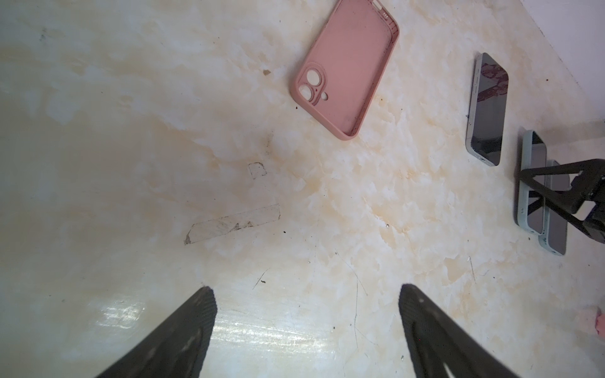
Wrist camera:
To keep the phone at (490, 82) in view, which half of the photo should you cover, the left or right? left
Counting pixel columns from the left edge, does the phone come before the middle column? no
